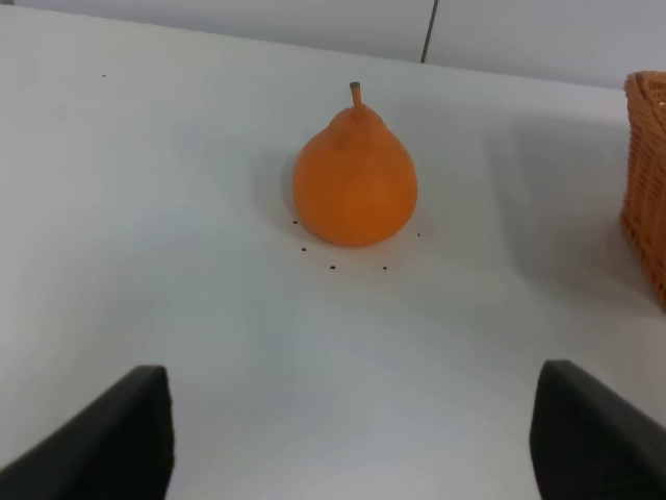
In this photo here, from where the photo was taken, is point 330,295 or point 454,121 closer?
point 330,295

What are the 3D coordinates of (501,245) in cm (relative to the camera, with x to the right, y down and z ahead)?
(10.9, -0.6, 42.6)

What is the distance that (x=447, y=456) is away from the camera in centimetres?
30.1

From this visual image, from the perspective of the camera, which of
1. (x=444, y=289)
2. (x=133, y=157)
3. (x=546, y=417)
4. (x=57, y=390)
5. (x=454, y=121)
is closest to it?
(x=546, y=417)

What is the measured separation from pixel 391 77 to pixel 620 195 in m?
0.231

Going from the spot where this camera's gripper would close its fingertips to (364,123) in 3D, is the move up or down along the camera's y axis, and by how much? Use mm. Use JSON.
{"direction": "up", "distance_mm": 104}

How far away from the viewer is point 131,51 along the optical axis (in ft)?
1.863

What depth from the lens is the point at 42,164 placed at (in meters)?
0.431

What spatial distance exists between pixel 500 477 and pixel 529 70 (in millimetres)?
502

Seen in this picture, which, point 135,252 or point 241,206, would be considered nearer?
point 135,252

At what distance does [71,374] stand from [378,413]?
0.151m

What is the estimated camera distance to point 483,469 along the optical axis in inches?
11.72

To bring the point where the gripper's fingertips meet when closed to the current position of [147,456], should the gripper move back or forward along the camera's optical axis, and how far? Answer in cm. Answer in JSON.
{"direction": "back", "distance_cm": 2.4}

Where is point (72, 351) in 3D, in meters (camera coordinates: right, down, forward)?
(-0.134, 0.049, 0.320)

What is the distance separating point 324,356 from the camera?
337mm

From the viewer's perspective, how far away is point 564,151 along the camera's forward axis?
0.532m

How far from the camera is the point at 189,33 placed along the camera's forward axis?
61.0cm

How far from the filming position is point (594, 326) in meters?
0.378

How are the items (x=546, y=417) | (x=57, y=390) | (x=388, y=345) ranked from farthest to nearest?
(x=388, y=345) → (x=57, y=390) → (x=546, y=417)

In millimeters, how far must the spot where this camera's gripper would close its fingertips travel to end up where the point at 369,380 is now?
208

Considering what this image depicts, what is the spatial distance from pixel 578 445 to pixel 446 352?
0.254 meters

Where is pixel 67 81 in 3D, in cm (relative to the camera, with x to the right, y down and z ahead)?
(-22.0, -13.9, 51.5)

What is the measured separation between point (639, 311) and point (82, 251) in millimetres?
338

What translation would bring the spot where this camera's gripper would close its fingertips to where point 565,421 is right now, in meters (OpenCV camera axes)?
(0.033, -0.003, -0.022)

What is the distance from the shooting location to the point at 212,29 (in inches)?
26.14

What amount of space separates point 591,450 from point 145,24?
62.1 centimetres
